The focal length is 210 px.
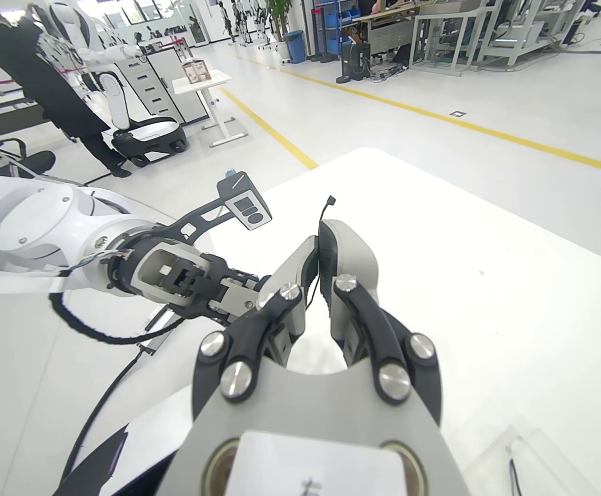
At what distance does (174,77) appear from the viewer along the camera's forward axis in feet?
9.44

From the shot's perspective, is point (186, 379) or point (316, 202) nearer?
point (316, 202)

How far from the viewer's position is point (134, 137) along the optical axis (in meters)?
2.30

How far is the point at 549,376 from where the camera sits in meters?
0.27

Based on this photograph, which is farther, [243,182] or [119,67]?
[119,67]

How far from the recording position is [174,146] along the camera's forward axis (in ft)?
8.45

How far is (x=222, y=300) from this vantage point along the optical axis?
0.15 m

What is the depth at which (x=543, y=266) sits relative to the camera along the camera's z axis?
0.37 meters

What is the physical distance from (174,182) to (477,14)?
13.536ft

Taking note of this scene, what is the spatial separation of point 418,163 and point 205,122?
3211 mm

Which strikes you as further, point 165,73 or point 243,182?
point 165,73

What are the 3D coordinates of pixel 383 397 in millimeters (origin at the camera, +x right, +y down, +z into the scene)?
(17, 43, 54)

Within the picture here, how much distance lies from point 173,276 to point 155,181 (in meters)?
2.76

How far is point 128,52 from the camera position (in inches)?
75.29

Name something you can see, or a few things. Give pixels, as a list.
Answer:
- zip tie [331,200]

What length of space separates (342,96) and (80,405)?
3.84 meters

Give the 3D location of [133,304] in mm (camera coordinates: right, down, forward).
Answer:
(-1116, 436, 1257)

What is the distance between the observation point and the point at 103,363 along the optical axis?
3.491 ft
